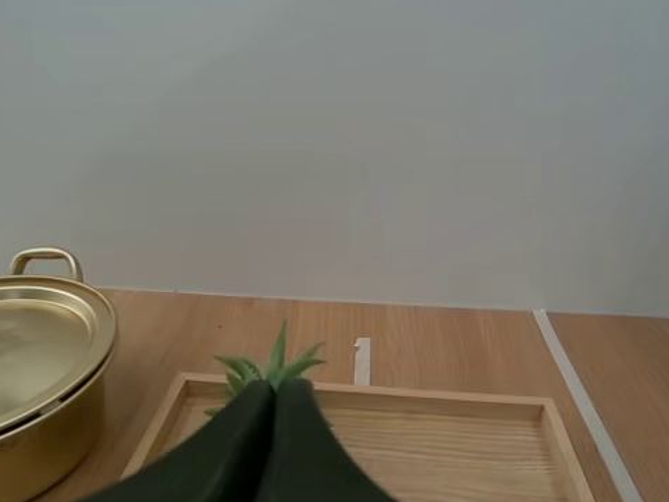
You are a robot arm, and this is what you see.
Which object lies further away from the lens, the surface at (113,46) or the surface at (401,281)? the surface at (401,281)
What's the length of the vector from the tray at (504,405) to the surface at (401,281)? 17.6cm
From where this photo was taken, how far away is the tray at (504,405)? 36.0cm
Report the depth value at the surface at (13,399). 28.4cm
